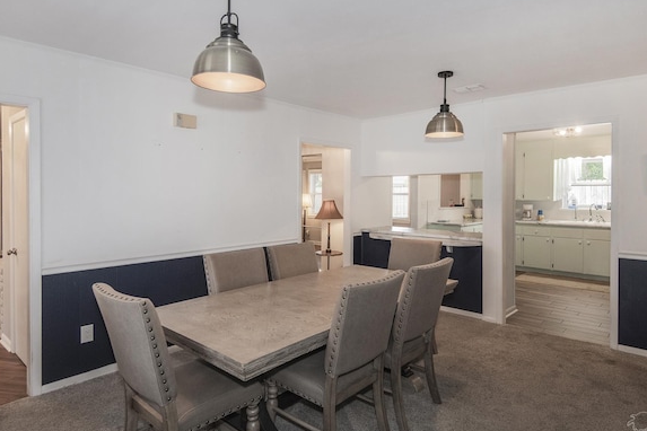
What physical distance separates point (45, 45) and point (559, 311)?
220 inches

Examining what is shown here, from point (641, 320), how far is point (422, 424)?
238 cm

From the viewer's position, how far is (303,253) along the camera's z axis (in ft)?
11.5

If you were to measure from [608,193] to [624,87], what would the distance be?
4121 millimetres

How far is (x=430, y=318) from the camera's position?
8.27ft

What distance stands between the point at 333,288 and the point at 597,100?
9.63 feet

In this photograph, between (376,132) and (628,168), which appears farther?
(376,132)

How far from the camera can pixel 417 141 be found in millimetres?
4891

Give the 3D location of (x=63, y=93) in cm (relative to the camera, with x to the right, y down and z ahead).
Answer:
(-184, -87, 289)

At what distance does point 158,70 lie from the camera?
331cm

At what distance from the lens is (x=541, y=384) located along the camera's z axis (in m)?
2.92

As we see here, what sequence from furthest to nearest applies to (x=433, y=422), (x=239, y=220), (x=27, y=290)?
1. (x=239, y=220)
2. (x=27, y=290)
3. (x=433, y=422)

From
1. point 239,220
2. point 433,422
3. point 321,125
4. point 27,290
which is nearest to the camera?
point 433,422

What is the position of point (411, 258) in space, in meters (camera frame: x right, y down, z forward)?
(0.79, 0.39, 3.63)

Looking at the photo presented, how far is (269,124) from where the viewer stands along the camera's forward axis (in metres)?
4.24

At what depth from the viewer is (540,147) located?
6944 mm

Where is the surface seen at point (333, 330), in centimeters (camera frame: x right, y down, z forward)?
(5, 54, 190)

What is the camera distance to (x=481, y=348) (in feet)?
11.8

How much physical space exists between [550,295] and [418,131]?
116 inches

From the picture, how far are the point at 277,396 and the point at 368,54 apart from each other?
92.0 inches

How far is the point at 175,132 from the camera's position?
3.49m

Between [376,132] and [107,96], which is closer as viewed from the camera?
[107,96]

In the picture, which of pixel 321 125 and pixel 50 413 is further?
pixel 321 125
